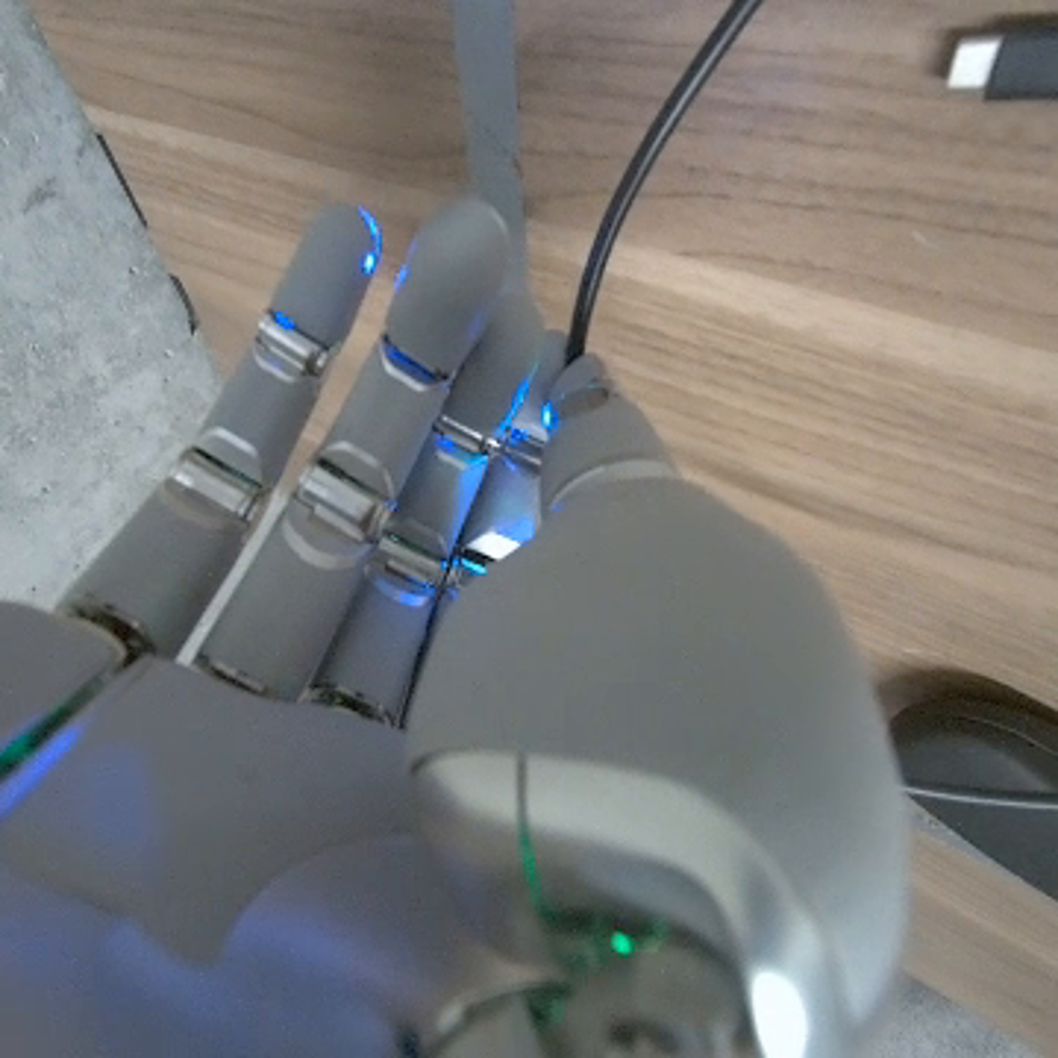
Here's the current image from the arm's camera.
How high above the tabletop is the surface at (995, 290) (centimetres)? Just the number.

0.0

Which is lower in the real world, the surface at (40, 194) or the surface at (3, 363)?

surface at (40, 194)

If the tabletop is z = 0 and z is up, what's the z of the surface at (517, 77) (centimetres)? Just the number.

0.0

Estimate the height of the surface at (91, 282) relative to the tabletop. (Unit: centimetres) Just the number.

3.6

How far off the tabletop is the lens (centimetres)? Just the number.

16.5

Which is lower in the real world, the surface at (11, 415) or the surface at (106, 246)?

surface at (106, 246)

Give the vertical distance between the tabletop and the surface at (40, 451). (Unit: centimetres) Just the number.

10.6

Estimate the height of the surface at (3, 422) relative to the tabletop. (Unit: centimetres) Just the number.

11.0

